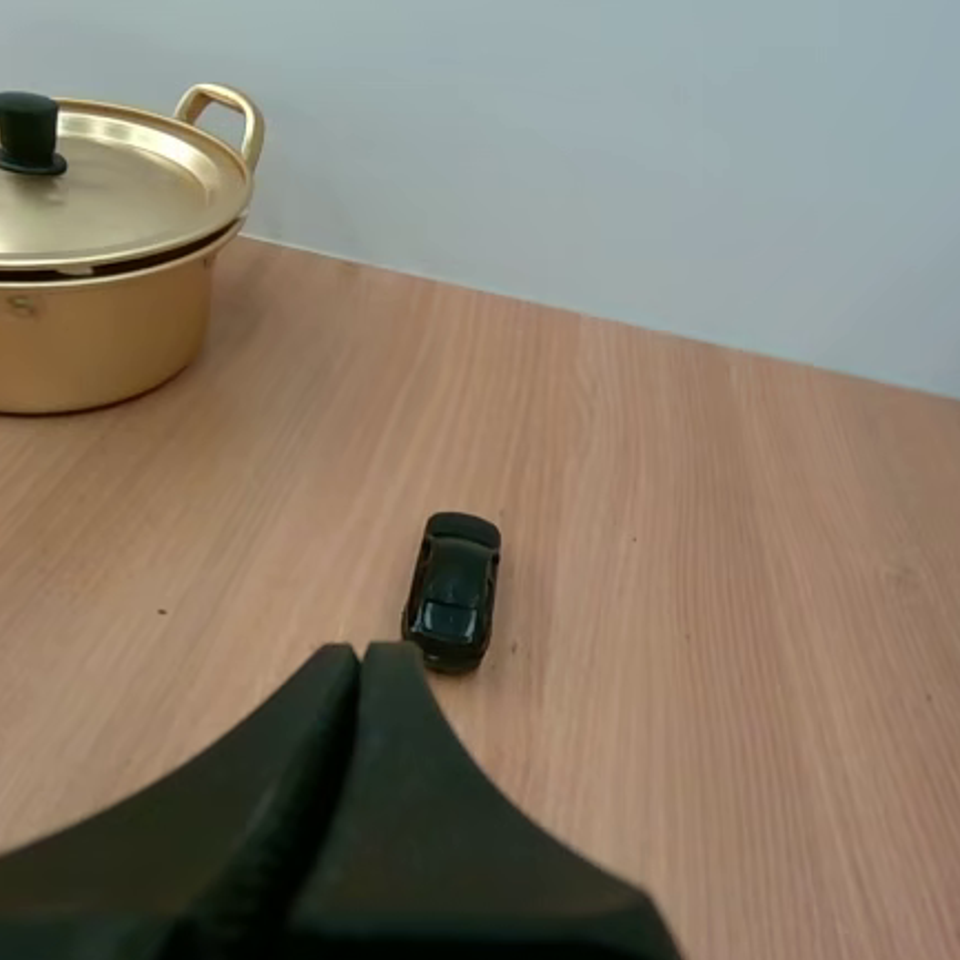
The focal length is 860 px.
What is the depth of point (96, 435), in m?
0.328
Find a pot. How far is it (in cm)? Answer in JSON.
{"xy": [12, 271], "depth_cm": 28.1}
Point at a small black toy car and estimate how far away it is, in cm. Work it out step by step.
Location: (455, 590)
Edge pixels: (411, 588), (495, 598)
Span in the image = √((495 - 411)² + (598 - 588)²) = 85 px
Real span ≈ 2.7 cm
Depth = focal length × real span / span in the image = 860 × 2.7 / 85 = 27.3 cm
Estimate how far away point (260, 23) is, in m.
0.421
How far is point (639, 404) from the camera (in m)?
0.415
